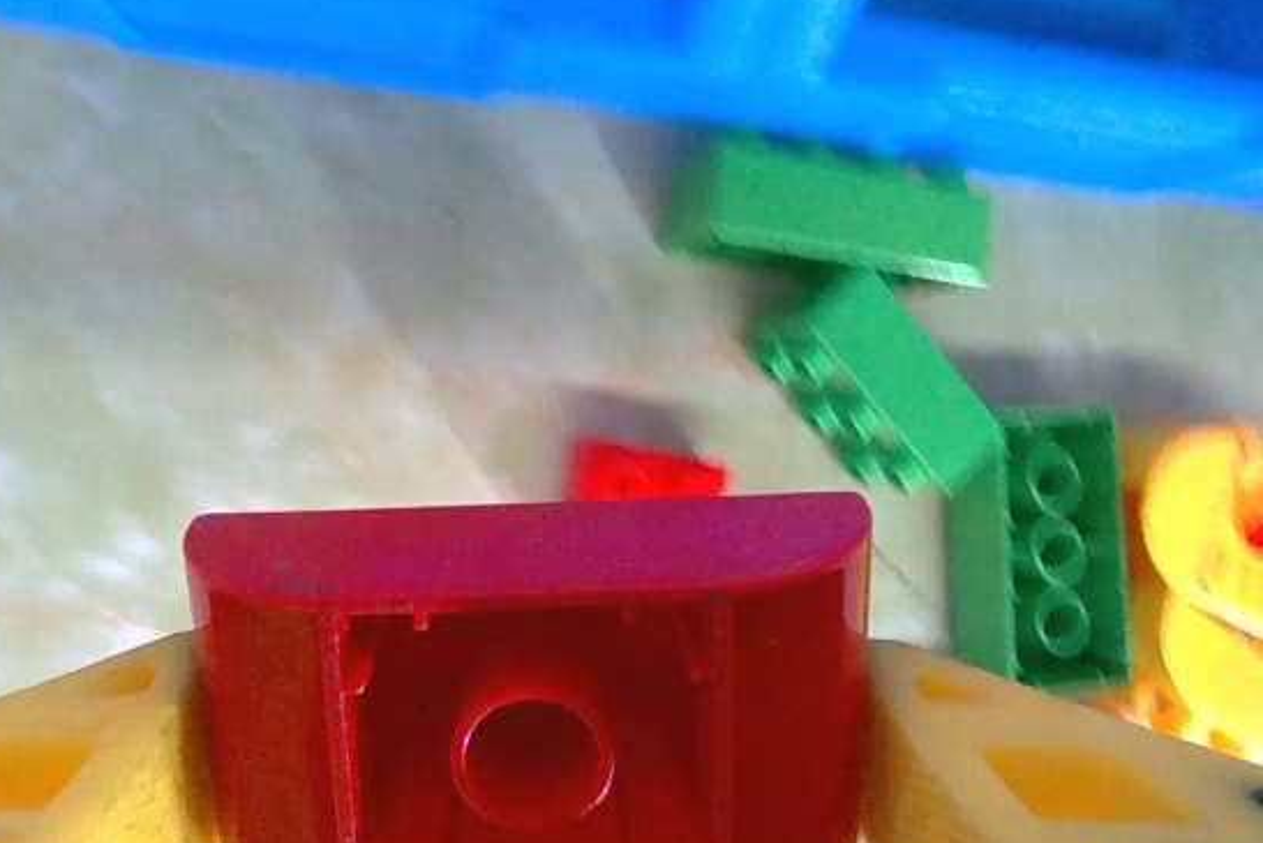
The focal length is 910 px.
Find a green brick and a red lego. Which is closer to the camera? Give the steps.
Green brick: at (864, 375), depth: about 18.8 cm
Red lego: at (527, 705), depth: about 7.9 cm
Depths: 7.9 < 18.8
Closer: red lego
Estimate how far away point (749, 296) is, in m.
0.217
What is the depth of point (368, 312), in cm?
20.1
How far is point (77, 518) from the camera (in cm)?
18.9
